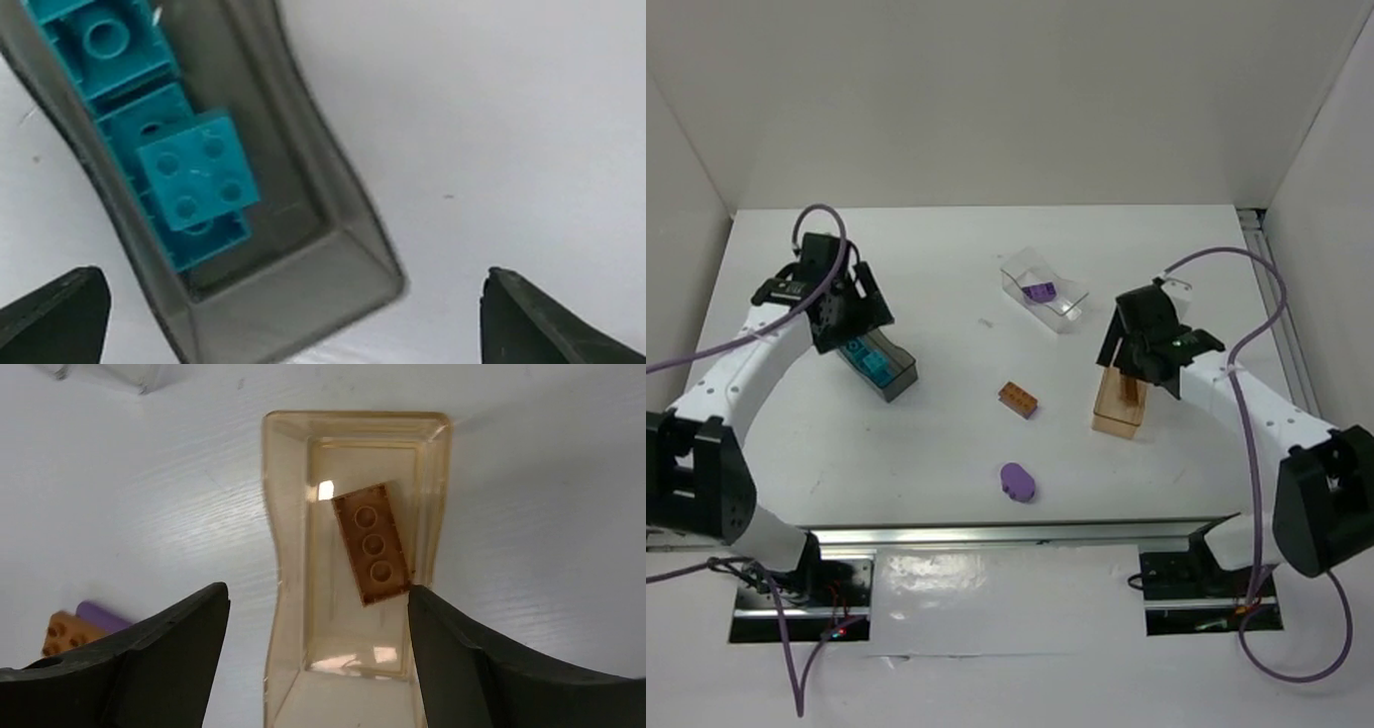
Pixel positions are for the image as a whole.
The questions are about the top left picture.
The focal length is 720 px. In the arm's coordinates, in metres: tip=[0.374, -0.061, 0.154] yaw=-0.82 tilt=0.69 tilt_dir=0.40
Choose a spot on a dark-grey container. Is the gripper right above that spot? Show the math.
Dark-grey container: pixel (284, 294)
Where the gripper would land: (206, 189)
Gap right in the picture ≈ 0.031 m
Gap up in the picture ≈ -0.046 m
Picture right, in the arm's axes = (cos(yaw), sin(yaw)) = (cos(-0.82), sin(-0.82)) = (0.682, -0.731)
Picture up, in the arm's axes = (-sin(yaw), cos(yaw)) = (0.731, 0.682)
Move = gap right * picture right + gap up * picture up = 0.031 * (0.682, -0.731) + (-0.046) * (0.731, 0.682) = (-0.012, -0.054) m
Goal = tip + move = (0.374, -0.061) + (-0.012, -0.054) = (0.362, -0.115) m
Distance to move = sqrt((-0.012)^2 + (-0.054)^2) = 0.055 m
Lined up (within 0.02 m)? 0.055 >= 0.02, so no
